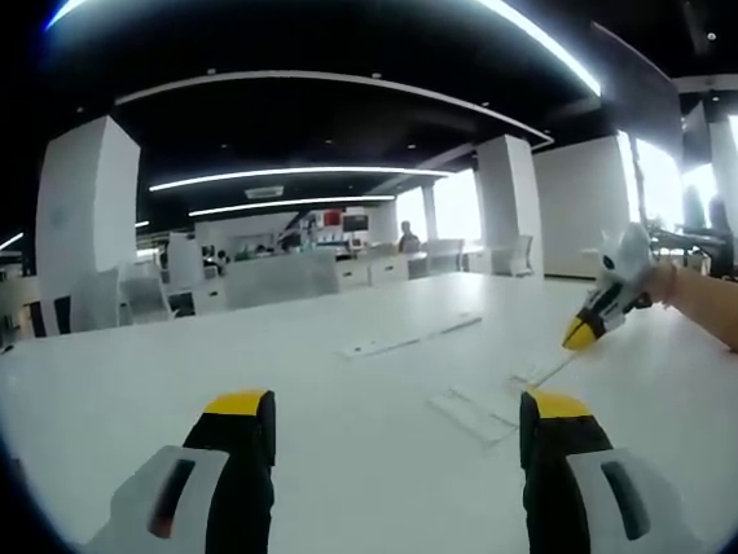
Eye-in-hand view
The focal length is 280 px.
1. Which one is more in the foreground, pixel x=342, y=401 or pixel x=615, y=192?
pixel x=342, y=401
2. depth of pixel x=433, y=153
414 cm
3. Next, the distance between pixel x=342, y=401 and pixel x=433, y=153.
456 cm
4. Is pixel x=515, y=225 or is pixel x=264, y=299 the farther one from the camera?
pixel x=515, y=225
